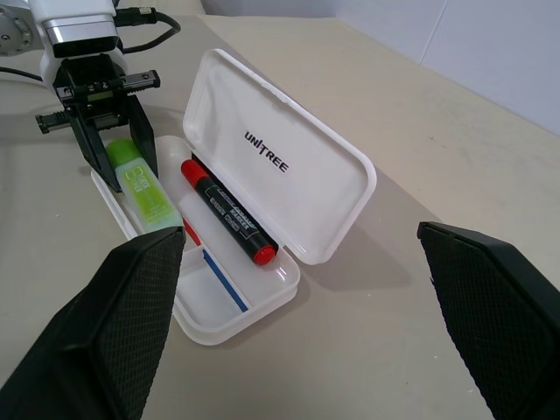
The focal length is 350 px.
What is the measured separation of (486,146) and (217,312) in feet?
1.51

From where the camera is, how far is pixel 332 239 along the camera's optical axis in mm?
247

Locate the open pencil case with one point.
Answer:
(289, 174)

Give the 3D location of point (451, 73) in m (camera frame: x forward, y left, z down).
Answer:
(0.725, -0.372, -0.288)

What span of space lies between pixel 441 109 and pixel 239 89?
1.391 feet

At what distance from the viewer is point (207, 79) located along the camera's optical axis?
30.9cm

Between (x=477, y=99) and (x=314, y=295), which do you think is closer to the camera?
(x=314, y=295)

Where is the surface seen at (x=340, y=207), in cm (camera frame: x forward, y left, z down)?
(24.0, -4.5, -0.2)

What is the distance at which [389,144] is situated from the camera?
1.505 ft

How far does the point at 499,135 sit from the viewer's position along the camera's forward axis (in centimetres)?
52.9

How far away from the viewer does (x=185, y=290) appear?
9.69 inches

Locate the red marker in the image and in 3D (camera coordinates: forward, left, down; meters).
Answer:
(228,217), at (0.273, 0.037, 0.006)

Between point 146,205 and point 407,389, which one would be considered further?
point 146,205

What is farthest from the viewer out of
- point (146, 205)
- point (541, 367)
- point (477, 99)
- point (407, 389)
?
point (477, 99)

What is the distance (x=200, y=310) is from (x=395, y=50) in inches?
31.23

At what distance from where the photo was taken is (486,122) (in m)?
0.56

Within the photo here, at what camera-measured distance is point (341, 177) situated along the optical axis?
237 millimetres

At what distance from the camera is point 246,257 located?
0.27m
